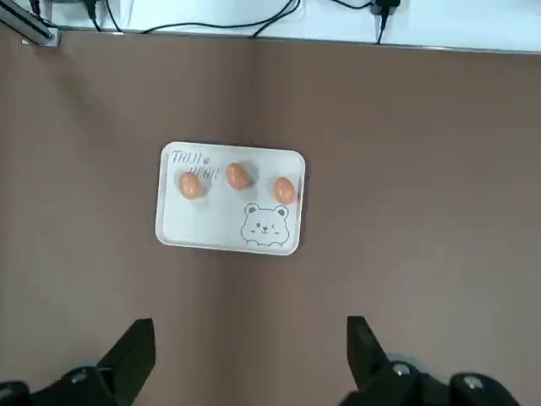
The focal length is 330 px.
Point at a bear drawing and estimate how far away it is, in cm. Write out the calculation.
Position in the image: (265, 227)
Edge pixels: (244, 223), (287, 227)
Apparent size = √((287 - 244)² + (227 - 223)²) = 43 px
Actual size ≈ 9.2 cm
Depth = focal length · actual size / apparent size = 330 · 9.2 / 43 = 70.6 cm
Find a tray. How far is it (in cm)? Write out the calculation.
Position in the image: (218, 220)
Edge pixels: (158, 192), (302, 204)
Apparent size = √((302 - 158)² + (204 - 192)²) = 144 px
Actual size ≈ 31.1 cm
Depth = focal length · actual size / apparent size = 330 · 31.1 / 144 = 71.3 cm
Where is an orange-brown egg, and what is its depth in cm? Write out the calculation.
Position in the image: (239, 179)
Edge pixels: (229, 165), (245, 188)
Apparent size = √((245 - 229)² + (188 - 165)²) = 28 px
Actual size ≈ 5.7 cm
Depth = focal length · actual size / apparent size = 330 · 5.7 / 28 = 67.2 cm
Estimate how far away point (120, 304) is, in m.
0.714
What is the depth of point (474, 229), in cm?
68.4
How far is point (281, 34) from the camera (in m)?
0.705
